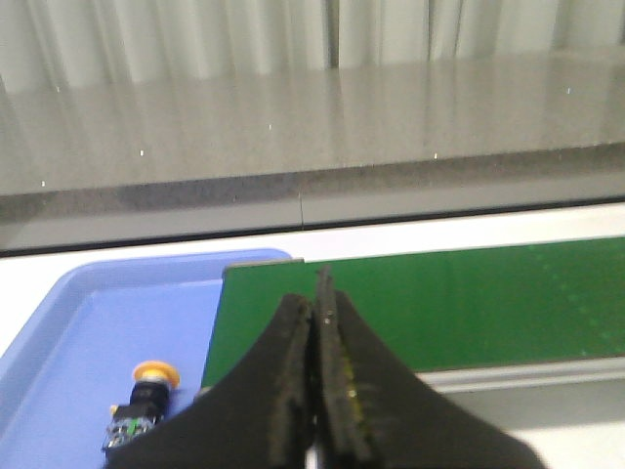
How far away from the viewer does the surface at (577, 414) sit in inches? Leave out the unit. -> 14.3
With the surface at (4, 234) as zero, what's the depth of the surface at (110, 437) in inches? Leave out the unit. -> -11.0
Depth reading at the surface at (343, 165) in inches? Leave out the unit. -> 24.1
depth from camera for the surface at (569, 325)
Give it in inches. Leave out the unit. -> 14.3
